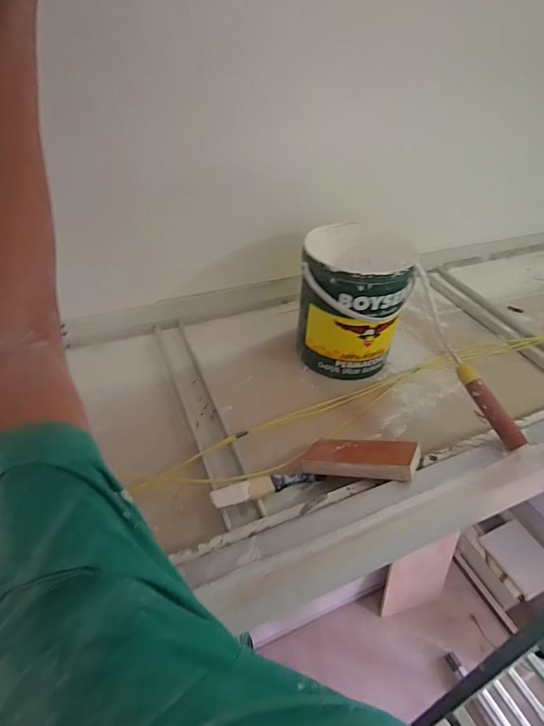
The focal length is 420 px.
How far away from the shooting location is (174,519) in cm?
48.2

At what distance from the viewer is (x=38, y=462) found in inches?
9.02

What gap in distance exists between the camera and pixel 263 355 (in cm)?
72.0

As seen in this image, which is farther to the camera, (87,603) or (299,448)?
(299,448)

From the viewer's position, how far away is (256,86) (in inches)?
23.44

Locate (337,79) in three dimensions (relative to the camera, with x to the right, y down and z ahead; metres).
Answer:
(0.091, -0.397, 0.584)

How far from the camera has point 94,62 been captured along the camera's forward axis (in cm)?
51.8

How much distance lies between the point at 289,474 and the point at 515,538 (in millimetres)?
1996

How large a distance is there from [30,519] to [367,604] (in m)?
2.057

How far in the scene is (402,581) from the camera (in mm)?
1922

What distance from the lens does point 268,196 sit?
0.694 m

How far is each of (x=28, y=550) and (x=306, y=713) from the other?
19.5cm

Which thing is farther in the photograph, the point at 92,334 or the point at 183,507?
the point at 92,334

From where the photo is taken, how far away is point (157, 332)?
74.7 centimetres

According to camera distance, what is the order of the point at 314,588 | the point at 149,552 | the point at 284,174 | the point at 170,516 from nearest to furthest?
the point at 149,552 < the point at 314,588 < the point at 170,516 < the point at 284,174

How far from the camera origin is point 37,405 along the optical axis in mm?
289

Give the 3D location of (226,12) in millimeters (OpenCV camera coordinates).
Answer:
(-59, -456, 543)

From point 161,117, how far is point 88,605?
0.614 m

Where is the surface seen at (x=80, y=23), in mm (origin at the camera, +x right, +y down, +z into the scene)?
(-225, -399, 489)

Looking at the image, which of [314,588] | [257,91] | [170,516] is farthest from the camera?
[257,91]

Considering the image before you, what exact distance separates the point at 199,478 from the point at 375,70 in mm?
595

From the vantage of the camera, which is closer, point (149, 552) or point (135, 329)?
point (149, 552)

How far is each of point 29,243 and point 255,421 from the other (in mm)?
394
